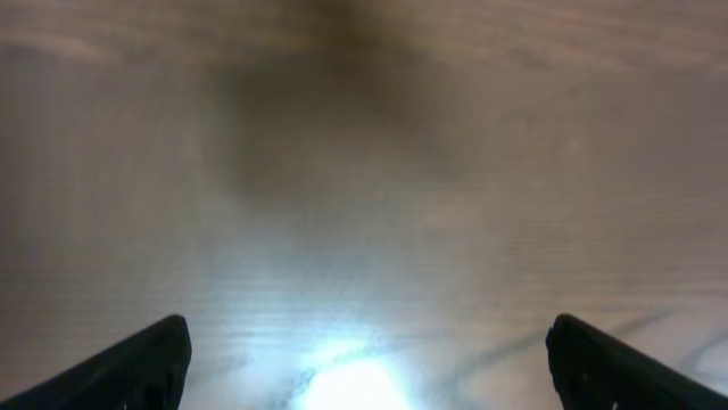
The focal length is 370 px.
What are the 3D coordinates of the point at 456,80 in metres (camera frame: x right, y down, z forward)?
(0.059, -0.084, 0.245)

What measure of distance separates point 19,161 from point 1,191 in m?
0.02

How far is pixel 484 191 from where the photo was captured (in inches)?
9.85

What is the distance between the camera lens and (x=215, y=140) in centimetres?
22.3

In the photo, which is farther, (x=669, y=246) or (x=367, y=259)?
(x=669, y=246)

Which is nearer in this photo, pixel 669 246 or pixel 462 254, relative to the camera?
pixel 462 254

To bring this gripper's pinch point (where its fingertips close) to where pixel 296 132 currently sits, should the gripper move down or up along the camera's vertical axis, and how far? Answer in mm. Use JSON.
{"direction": "up", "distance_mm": 79}

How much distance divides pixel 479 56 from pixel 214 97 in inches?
6.82

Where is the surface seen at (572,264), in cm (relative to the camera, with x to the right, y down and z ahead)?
(14.7, 4.2, 26.2)

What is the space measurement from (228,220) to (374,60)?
13.6 cm

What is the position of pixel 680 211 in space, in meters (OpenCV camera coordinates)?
(0.236, 0.004, 0.275)

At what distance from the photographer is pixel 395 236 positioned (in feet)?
0.79

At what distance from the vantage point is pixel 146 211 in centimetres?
21.8

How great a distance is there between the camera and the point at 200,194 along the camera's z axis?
222 mm

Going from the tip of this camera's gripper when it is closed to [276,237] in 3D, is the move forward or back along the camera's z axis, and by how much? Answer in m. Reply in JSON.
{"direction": "forward", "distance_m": 0.135}

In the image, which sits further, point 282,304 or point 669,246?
point 669,246

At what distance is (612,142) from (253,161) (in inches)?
9.88

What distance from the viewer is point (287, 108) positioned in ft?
0.75

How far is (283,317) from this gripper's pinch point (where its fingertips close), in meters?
0.15

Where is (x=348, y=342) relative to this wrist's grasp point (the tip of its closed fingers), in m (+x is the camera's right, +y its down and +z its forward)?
(-0.011, 0.054, 0.143)

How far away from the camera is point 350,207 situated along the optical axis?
23.7 centimetres

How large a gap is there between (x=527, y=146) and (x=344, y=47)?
140mm

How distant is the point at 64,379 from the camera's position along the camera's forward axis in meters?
0.06

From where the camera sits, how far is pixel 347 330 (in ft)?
0.78

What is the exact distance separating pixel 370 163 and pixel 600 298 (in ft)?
0.64
